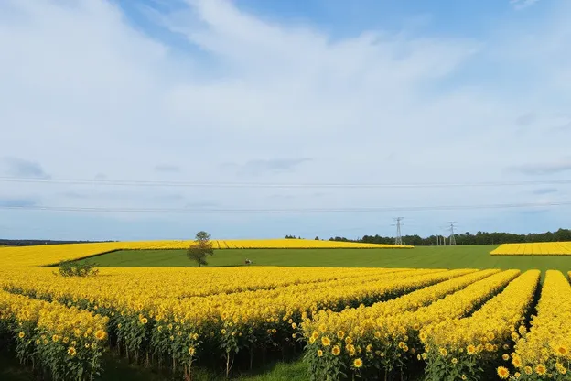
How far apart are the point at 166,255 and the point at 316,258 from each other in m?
22.9

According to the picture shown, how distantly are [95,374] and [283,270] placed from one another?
2776 centimetres

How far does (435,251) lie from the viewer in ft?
259

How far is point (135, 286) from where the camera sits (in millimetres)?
19547

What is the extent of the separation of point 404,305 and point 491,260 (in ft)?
172

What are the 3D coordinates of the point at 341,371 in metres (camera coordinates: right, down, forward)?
(1.05, 3.39, 8.23)

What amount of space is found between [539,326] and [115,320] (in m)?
10.6

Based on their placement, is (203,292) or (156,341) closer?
(156,341)

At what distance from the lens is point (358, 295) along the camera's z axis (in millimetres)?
17219

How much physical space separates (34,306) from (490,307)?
42.4ft

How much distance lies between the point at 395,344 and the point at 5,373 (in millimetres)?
9242

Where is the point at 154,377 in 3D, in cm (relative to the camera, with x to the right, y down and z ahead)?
(-305, 435, 1021)

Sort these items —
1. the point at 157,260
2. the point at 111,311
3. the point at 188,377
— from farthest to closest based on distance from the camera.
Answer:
the point at 157,260 > the point at 111,311 > the point at 188,377

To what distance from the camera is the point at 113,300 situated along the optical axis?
13.4m

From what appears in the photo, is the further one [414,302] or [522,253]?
[522,253]

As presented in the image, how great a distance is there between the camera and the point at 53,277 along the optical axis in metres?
26.1

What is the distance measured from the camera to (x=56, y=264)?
50219 millimetres

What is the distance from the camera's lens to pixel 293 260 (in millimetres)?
62219

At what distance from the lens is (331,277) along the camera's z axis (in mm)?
27766

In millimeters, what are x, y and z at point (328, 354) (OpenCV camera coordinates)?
(800, 3087, 8258)

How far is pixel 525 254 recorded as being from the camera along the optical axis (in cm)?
6719

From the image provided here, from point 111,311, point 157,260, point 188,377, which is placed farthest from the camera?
point 157,260
